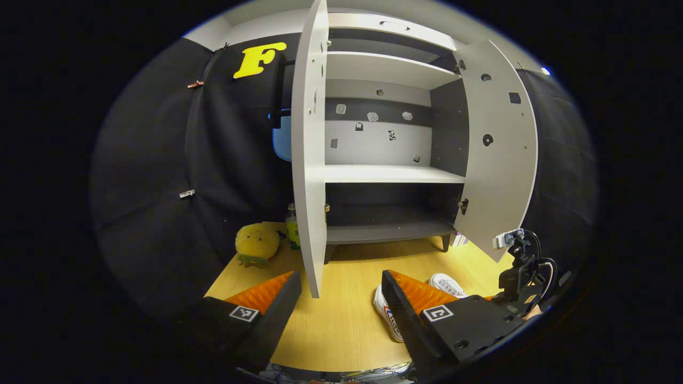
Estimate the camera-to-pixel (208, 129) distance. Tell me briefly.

Roughly 634 mm.

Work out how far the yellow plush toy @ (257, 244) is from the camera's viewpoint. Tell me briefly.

The camera is 502 mm from the yellow plush toy @ (257, 244).

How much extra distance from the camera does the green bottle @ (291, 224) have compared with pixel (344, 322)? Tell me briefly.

Close to 283 mm.

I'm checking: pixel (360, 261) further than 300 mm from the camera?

Yes

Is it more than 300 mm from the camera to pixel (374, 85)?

Yes

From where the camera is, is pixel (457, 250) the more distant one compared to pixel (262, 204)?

No

